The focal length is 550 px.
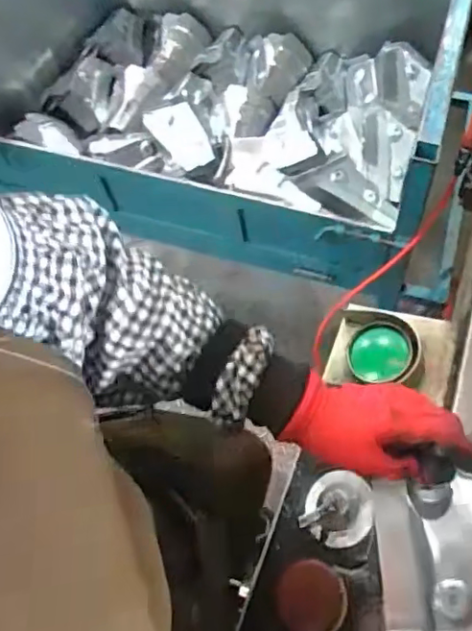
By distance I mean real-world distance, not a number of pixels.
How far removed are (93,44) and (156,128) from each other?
1.162 feet

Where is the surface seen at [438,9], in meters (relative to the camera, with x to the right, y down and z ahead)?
(0.488, -0.741, 1.180)

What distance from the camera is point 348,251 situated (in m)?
1.004

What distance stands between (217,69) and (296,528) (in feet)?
3.742

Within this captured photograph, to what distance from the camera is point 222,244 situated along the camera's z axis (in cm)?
116.1

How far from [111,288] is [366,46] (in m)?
1.260

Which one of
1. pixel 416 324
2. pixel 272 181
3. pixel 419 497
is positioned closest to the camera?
pixel 419 497

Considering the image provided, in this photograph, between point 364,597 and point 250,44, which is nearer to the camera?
point 364,597

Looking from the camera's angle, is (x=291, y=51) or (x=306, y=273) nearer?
(x=306, y=273)

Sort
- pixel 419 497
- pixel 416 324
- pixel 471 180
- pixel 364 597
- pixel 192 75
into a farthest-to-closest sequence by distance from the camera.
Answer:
pixel 192 75 → pixel 471 180 → pixel 416 324 → pixel 364 597 → pixel 419 497

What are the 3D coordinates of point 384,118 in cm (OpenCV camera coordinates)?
(31.9, -42.5, 109.2)

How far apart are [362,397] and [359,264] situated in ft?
2.170

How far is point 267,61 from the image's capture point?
1.287m

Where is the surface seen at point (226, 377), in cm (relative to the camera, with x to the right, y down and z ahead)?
(-0.3, 4.2, 41.2)

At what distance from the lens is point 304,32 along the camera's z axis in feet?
4.460

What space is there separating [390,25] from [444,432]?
123.3cm

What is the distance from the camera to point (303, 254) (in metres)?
1.074

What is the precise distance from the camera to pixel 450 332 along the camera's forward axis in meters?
0.579

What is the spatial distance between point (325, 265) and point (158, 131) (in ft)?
1.528

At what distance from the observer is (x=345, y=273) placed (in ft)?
3.576

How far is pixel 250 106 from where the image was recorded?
1.256 m

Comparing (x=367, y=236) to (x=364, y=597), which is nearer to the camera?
(x=364, y=597)

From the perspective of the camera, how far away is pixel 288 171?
1065mm
